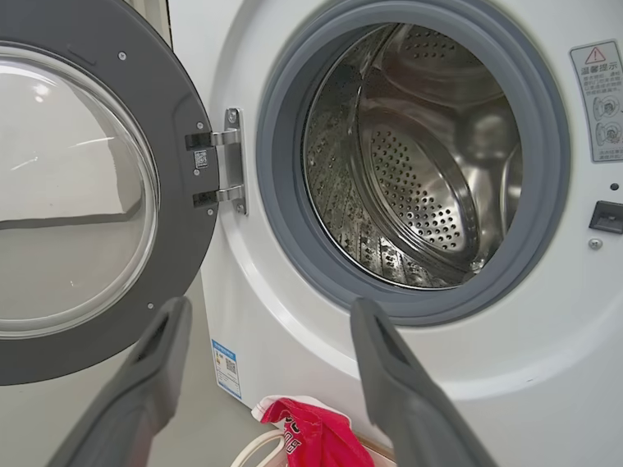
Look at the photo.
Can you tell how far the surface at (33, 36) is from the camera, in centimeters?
34.5 centimeters
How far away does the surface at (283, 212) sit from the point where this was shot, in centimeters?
52.5 centimeters
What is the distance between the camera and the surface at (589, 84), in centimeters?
30.1 centimeters
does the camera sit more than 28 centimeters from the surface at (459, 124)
Yes
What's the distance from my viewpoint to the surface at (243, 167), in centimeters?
53.1 centimeters
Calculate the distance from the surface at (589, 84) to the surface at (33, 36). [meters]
0.462 meters
